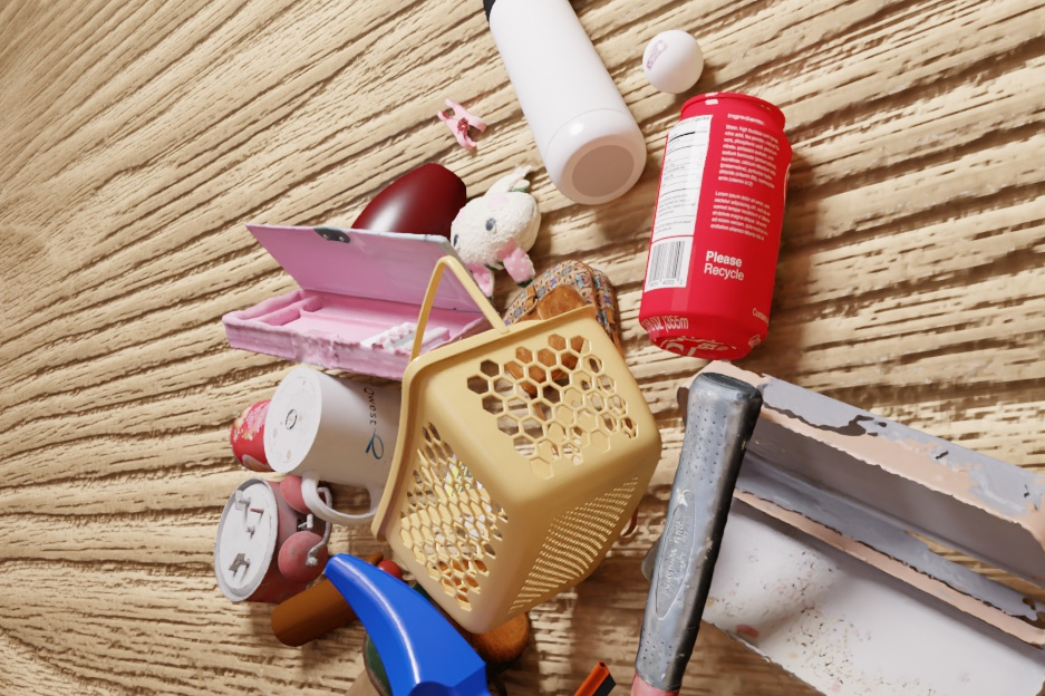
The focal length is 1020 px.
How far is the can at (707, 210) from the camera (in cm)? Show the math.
Edges: (735, 92), (698, 358)
True span ≈ 15.7 cm
Span in the image = √((735 - 698)² + (358 - 92)²) = 269 px
Distance from the camera = focal length × true span / span in the image = 1020 × 15.7 / 269 = 59.5 cm
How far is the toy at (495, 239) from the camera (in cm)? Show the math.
Edges: (527, 165), (487, 297)
True span ≈ 10.5 cm
Span in the image = √((527 - 487)² + (297 - 165)²) = 138 px
Distance from the camera = focal length × true span / span in the image = 1020 × 10.5 / 138 = 77.6 cm
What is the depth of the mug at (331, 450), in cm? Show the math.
Edges: (359, 381), (328, 522)
True span ≈ 11.4 cm
Span in the image = √((359 - 328)² + (522 - 381)²) = 144 px
Distance from the camera = focal length × true span / span in the image = 1020 × 11.4 / 144 = 80.8 cm
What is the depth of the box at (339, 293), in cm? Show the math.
Edges: (227, 313), (466, 336)
True span ≈ 18.7 cm
Span in the image = √((466 - 227)² + (336 - 313)²) = 240 px
Distance from the camera = focal length × true span / span in the image = 1020 × 18.7 / 240 = 79.5 cm
